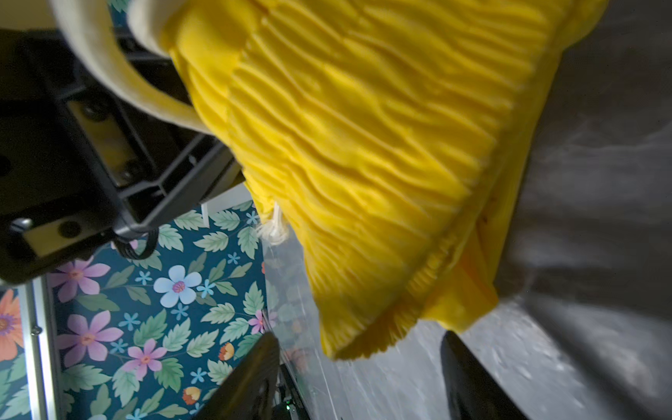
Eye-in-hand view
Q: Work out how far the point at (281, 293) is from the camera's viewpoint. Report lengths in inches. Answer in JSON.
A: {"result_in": 19.0}
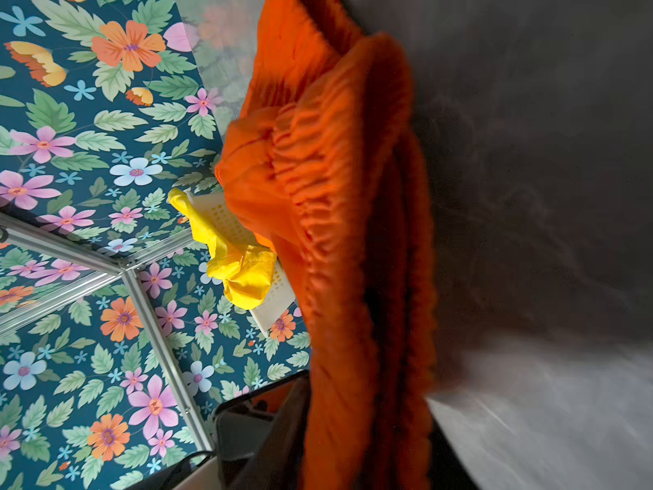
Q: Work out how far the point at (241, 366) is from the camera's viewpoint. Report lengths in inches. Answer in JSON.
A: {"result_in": 35.1}
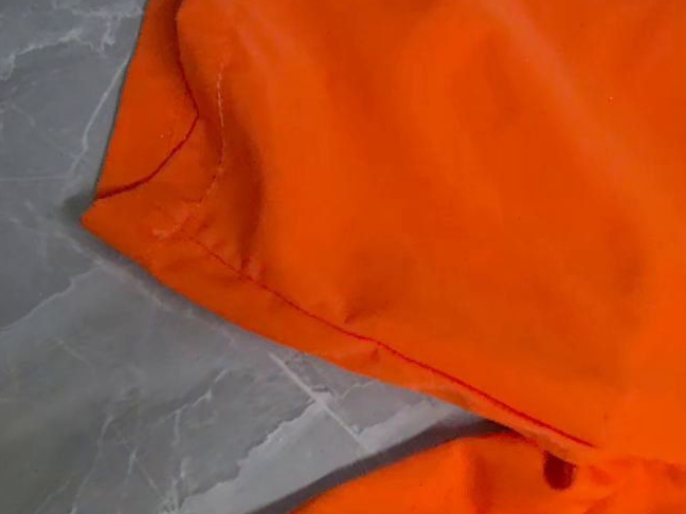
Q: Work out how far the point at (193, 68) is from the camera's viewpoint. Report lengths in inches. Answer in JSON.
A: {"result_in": 9.9}
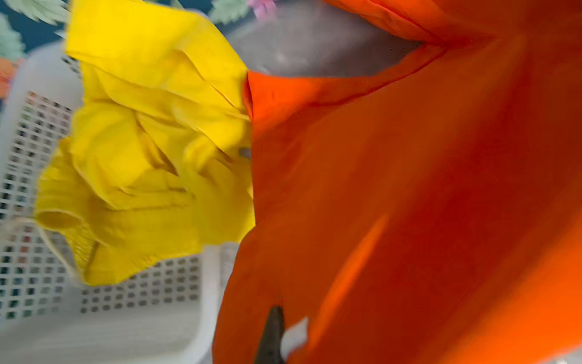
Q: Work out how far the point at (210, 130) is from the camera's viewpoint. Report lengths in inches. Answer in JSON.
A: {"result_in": 10.1}
